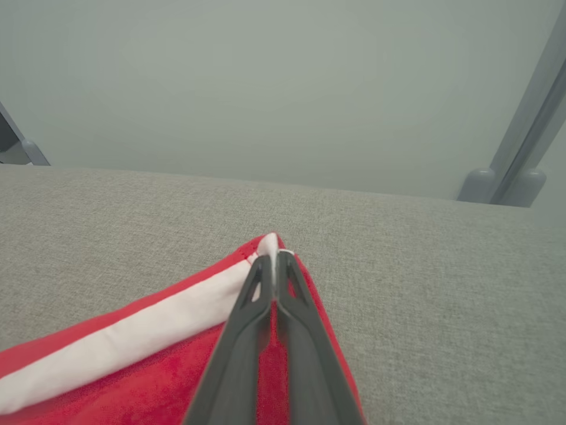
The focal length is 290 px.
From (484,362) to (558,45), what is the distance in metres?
0.404

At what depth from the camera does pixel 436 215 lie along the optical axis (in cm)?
19.6

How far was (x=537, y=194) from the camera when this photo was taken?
0.446m

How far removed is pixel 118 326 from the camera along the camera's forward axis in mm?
132

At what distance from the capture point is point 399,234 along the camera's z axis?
0.181 meters

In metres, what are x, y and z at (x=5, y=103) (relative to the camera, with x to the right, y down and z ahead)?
(-0.578, -0.229, 0.584)

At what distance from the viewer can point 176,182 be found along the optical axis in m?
0.243

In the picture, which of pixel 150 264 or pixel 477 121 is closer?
pixel 150 264

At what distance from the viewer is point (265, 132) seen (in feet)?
1.629

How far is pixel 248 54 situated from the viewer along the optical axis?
423 millimetres

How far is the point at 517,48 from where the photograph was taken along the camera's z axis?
0.352 metres

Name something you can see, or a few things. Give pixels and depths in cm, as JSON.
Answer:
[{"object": "metal post", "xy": [541, 118], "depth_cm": 39.3}]

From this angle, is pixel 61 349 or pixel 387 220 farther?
pixel 387 220

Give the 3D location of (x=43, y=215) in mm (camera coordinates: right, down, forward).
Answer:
(-183, 2, 213)

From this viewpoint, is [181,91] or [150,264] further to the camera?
[181,91]

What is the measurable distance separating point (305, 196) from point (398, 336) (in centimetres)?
11.8

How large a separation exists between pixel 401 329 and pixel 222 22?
1.419ft

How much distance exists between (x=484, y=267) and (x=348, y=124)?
0.339 metres
